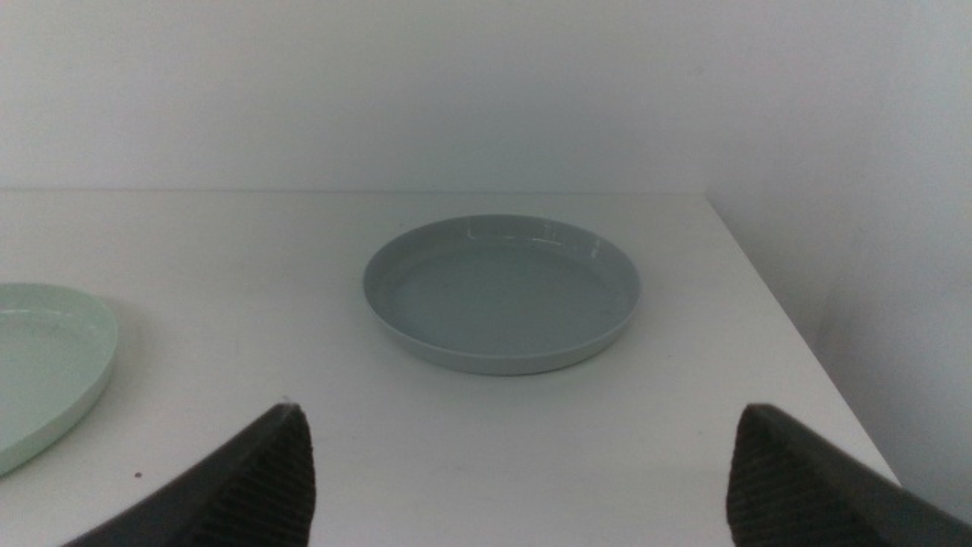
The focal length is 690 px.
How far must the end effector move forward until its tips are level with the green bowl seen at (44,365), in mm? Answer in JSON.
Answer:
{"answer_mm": 251}
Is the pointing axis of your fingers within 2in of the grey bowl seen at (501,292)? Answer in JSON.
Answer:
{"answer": false}
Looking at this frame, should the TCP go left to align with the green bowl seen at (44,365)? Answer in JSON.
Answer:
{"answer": true}
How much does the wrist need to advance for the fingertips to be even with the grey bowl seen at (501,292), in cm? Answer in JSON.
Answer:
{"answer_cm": 34.7}
